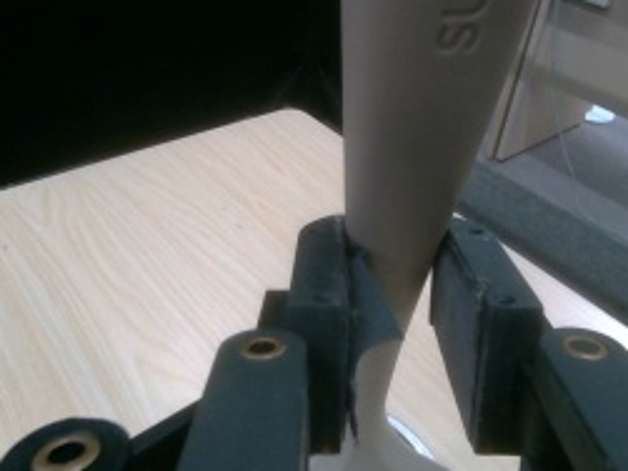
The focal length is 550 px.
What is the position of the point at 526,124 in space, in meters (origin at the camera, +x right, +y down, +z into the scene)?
(0.772, -0.404, 1.925)

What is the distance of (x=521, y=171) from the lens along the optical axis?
1929 mm

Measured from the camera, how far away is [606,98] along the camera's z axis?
61.60 inches

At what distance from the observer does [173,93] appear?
1255 millimetres

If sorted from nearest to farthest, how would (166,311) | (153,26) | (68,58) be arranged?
(166,311) → (68,58) → (153,26)

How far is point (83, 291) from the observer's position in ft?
1.547

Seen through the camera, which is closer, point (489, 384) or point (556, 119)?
point (489, 384)

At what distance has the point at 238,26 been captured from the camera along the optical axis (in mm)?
1293

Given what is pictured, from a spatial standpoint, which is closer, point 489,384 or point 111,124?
point 489,384

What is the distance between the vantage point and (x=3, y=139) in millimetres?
1024

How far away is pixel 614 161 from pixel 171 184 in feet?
6.362

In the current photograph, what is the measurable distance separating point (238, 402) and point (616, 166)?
2.258m

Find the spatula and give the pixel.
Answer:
[429,73]

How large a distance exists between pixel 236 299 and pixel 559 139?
6.551 ft

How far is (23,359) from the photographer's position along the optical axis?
418 mm

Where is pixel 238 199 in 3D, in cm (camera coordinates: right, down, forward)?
(-7.9, -3.9, 58.1)

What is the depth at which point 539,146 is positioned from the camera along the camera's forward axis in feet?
6.781

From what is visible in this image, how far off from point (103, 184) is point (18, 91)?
551 millimetres
